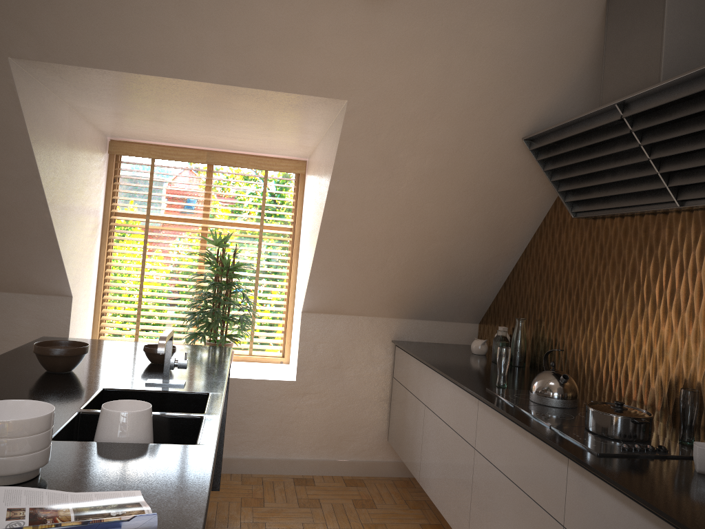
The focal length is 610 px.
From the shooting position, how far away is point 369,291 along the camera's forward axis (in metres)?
3.96

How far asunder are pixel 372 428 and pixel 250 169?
213cm

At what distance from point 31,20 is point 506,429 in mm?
2484

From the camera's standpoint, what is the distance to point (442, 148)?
306cm

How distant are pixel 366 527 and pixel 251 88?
7.89ft

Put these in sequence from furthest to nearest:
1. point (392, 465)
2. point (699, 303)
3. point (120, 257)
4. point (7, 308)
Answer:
point (120, 257)
point (392, 465)
point (7, 308)
point (699, 303)

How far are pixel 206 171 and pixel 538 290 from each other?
253cm

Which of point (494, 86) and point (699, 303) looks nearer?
point (699, 303)

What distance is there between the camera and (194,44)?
2.56m

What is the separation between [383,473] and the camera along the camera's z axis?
4.16 m

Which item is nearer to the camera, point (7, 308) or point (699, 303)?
point (699, 303)

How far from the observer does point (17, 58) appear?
2.57 metres

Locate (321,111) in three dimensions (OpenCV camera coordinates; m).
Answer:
(-0.15, -0.64, 3.08)

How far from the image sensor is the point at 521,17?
8.30 feet

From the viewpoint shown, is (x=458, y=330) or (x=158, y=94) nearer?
(x=158, y=94)

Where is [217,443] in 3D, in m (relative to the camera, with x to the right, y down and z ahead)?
(-0.38, 0.58, 1.73)

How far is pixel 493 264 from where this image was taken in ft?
12.4

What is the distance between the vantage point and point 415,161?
3113mm

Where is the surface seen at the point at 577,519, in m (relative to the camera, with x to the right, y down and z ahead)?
(0.68, 0.85, 1.85)

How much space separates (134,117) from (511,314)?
2578 millimetres

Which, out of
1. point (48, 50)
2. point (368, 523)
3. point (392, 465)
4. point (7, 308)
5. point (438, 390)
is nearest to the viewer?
point (48, 50)

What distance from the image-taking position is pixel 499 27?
2.56 meters

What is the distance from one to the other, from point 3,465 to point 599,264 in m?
2.53
